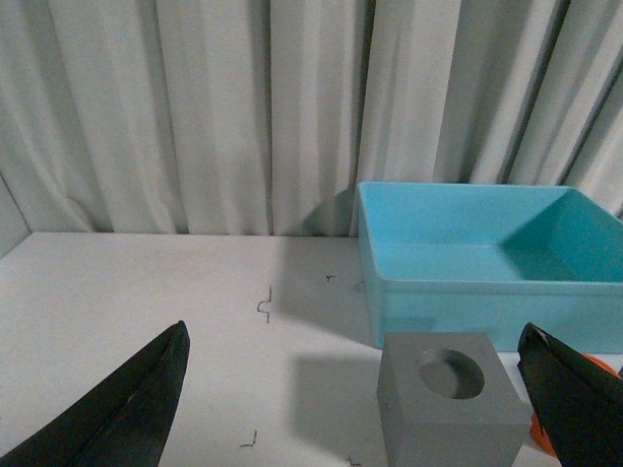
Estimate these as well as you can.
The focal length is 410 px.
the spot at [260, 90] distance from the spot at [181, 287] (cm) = 28
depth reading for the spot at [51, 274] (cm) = 56
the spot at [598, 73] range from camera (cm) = 51
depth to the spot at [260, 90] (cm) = 53
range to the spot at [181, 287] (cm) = 54
